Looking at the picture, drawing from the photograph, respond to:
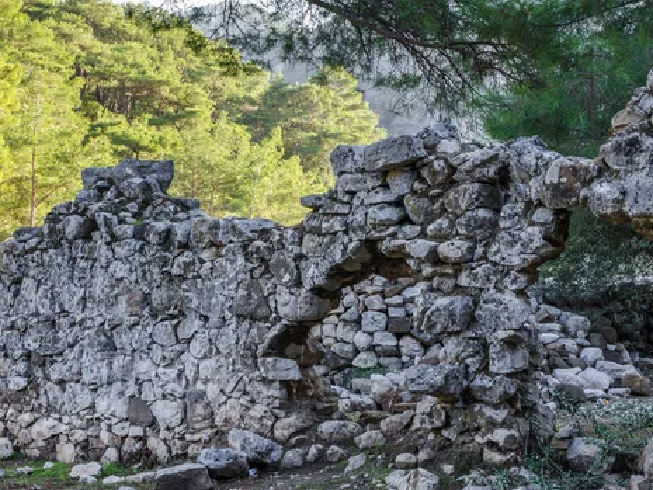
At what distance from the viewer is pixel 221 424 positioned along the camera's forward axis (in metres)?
6.50

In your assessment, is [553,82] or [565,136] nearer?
[553,82]

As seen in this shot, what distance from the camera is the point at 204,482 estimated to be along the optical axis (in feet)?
18.1

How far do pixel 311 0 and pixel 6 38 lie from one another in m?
21.4

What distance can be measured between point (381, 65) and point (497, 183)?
2905 mm

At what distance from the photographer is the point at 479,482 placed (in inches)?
191

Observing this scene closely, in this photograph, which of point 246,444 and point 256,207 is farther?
point 256,207

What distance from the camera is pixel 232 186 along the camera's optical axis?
2459cm

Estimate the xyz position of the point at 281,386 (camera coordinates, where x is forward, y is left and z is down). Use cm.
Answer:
(632, 32, 100)

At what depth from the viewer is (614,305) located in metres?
12.6

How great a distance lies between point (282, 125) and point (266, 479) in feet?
84.9

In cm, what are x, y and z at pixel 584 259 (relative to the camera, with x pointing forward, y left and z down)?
(1252, -360, 20)

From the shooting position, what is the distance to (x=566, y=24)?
7521 millimetres

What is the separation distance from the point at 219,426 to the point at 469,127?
3488 mm

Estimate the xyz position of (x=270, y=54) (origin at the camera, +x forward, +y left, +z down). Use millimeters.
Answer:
(7768, 487, -1655)

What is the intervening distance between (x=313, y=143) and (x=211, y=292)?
23859 mm

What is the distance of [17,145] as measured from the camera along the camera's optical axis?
21861 millimetres

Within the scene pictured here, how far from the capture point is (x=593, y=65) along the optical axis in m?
7.21

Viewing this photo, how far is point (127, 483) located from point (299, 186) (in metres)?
19.6

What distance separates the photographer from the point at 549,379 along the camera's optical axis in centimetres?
914

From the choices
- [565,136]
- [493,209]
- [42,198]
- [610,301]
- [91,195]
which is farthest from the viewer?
[42,198]

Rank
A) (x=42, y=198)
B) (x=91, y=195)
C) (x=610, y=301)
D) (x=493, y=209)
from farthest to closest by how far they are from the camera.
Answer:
(x=42, y=198) > (x=610, y=301) > (x=91, y=195) > (x=493, y=209)

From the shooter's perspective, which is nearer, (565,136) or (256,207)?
(565,136)
